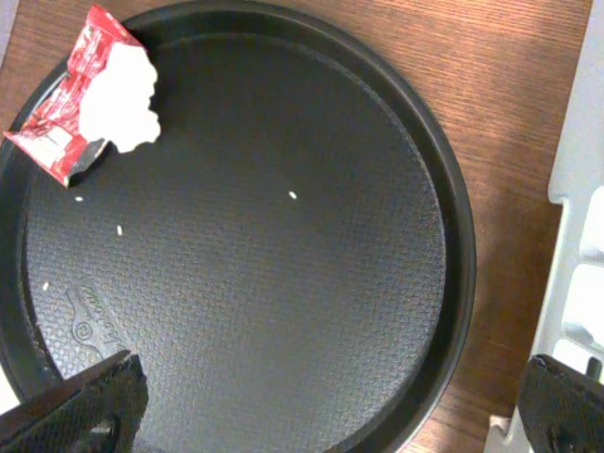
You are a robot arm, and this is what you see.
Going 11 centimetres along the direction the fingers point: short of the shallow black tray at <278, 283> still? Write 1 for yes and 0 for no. 1
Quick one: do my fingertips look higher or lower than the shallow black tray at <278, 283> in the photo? lower
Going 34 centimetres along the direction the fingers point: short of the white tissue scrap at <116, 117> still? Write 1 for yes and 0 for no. 0
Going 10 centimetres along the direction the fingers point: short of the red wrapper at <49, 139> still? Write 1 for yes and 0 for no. 1
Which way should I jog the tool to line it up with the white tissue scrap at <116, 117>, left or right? left
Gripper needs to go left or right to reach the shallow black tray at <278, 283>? left
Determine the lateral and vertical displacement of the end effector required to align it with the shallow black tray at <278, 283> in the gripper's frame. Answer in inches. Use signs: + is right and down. (-1.6, 3.5)
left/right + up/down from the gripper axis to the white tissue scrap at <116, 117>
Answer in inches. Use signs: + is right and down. (-5.9, -0.9)
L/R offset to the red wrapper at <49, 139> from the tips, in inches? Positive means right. -8.3
